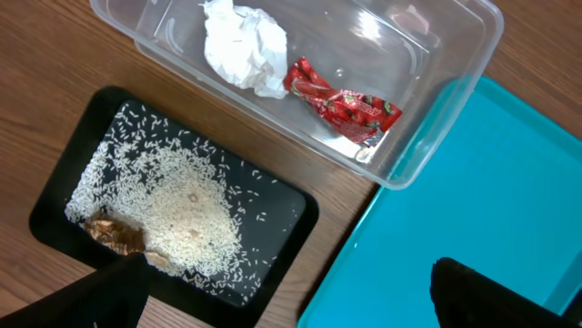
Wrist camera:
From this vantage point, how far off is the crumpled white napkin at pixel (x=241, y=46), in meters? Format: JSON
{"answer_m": 0.304}
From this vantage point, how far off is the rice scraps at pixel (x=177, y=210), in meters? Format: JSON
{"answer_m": 0.351}
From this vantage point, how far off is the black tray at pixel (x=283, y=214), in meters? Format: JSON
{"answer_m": 0.363}
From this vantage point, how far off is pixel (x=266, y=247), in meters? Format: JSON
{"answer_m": 0.366}
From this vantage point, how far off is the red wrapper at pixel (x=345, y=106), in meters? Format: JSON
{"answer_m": 0.321}
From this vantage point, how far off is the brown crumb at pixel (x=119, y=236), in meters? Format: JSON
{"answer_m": 0.335}
